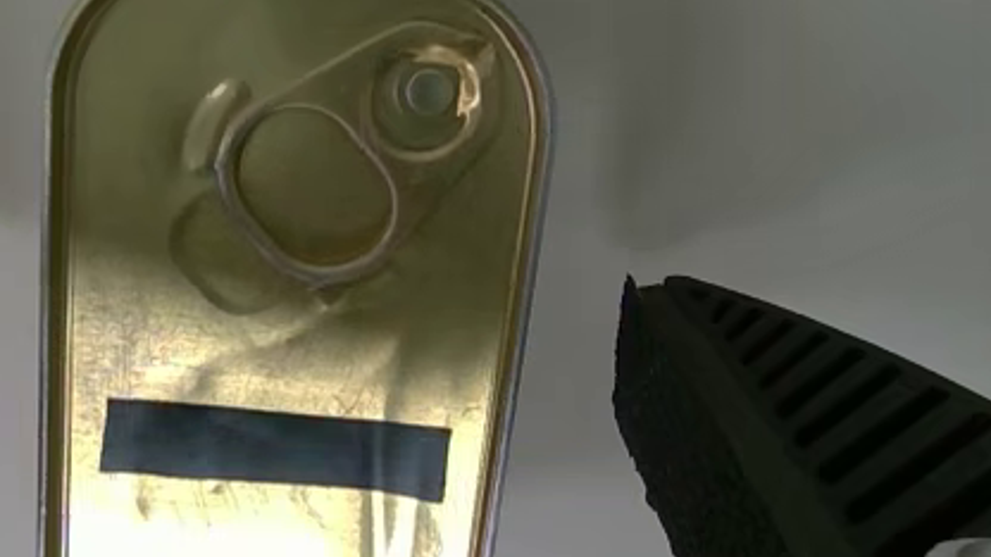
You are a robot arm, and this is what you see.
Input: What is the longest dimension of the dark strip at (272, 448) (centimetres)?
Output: 4.2 cm.
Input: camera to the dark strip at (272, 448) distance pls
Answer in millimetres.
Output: 115 mm.
